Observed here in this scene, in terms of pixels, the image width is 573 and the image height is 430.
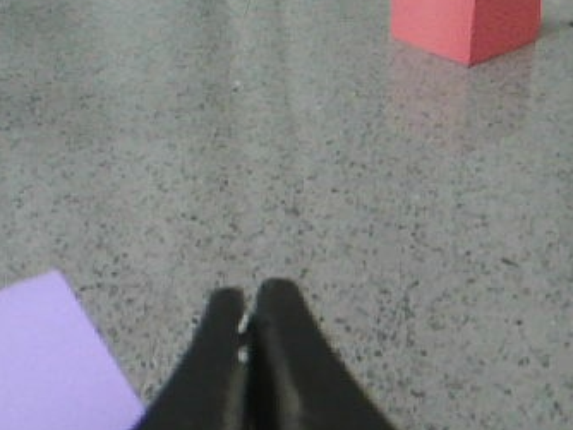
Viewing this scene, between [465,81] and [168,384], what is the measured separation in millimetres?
389

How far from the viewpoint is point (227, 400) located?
0.285ft

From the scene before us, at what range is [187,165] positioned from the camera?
0.380 metres

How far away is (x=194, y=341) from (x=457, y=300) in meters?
0.214

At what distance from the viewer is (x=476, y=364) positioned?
0.276 m

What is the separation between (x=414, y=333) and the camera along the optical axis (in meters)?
0.287

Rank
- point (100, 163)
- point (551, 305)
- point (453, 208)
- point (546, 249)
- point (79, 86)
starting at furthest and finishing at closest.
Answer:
point (79, 86)
point (100, 163)
point (453, 208)
point (546, 249)
point (551, 305)

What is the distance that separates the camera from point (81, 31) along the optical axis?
0.522 metres

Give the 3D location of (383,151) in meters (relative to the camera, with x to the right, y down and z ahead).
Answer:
(0.045, -0.029, 0.389)

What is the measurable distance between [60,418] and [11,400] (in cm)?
1.3

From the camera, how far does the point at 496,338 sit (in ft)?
0.936

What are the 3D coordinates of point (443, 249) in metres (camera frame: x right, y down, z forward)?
(0.059, 0.013, 0.326)

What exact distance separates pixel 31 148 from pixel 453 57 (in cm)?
23.6

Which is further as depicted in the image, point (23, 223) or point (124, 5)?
point (124, 5)

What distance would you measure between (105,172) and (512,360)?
0.629 feet

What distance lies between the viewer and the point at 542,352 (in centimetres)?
28.0

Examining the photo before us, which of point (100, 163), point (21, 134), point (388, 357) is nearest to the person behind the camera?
point (388, 357)

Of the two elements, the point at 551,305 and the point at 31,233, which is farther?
the point at 31,233

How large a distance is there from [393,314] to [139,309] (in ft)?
0.287

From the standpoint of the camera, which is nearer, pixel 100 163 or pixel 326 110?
pixel 100 163

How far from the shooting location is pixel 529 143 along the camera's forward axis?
394mm

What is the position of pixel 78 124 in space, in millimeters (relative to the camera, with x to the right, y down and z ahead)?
(-104, -45, 416)

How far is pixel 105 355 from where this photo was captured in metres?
0.192
